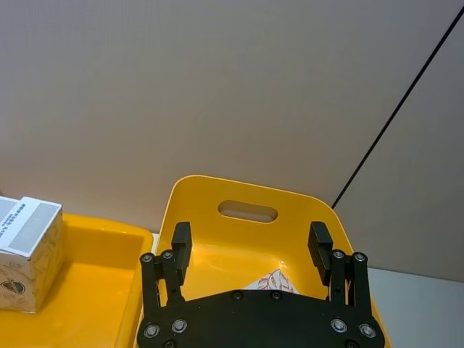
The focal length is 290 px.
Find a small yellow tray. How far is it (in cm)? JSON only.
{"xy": [92, 304], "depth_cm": 30.5}
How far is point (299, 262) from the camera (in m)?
0.400
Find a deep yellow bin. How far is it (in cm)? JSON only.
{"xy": [229, 244], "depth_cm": 40.6}
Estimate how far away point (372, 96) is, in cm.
28.1
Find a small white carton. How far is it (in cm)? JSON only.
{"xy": [31, 226], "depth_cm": 24.5}
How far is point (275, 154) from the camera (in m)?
0.325
